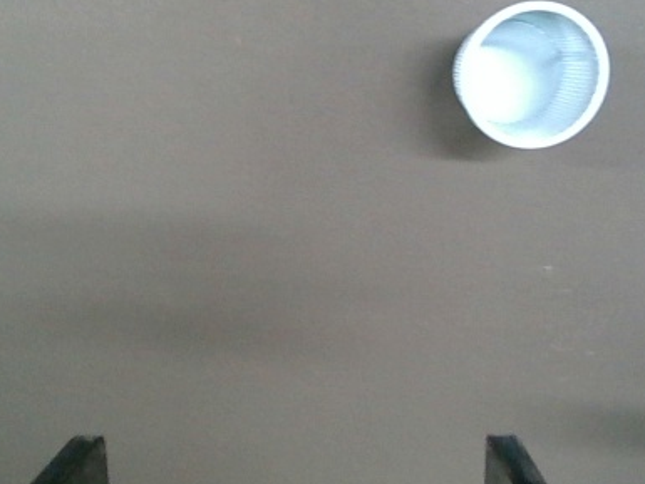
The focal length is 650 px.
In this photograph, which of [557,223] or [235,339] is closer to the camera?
[557,223]

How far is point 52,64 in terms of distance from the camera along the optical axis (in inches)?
20.61

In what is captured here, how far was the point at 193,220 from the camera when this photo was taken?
0.549m

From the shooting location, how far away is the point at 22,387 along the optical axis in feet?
1.989

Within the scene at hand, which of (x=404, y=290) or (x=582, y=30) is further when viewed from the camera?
(x=404, y=290)

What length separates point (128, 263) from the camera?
56.5 cm

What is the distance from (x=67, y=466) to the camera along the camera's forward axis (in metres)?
0.134

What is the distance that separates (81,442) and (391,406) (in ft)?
1.511

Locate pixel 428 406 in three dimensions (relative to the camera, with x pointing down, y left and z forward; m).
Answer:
(0.146, -0.094, 0.579)

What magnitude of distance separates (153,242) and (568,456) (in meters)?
0.415

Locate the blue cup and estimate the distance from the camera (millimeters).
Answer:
(535,72), 483 millimeters

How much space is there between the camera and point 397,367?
1.874 feet

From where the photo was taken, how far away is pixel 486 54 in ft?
1.579

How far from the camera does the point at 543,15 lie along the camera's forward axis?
0.429m

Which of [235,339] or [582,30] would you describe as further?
[235,339]

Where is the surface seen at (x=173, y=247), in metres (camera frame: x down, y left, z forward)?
(0.004, 0.128, 0.557)

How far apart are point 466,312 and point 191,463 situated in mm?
293

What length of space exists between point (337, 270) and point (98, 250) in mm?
209
